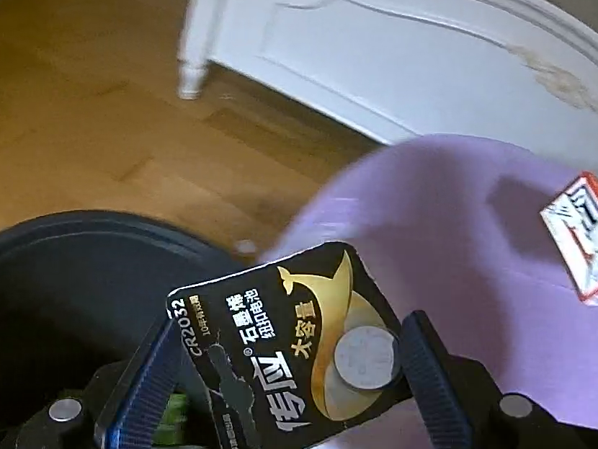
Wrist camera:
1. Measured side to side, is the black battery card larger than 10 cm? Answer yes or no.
No.
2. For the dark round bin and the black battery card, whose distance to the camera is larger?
The dark round bin.
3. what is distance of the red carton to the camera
15.1 cm.
